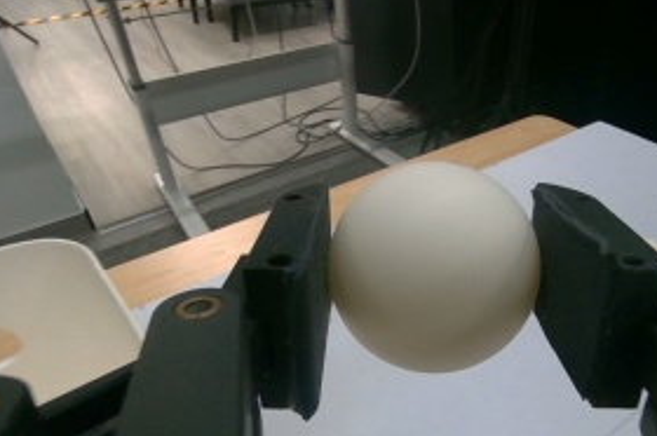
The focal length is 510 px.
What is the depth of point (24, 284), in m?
0.24
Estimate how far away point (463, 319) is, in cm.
10.1
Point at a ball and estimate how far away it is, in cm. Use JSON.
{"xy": [435, 251], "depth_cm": 9.9}
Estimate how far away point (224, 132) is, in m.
2.27
